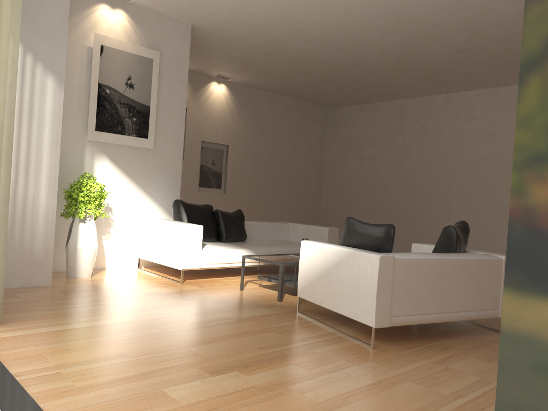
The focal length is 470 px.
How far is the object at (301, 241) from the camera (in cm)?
583.6
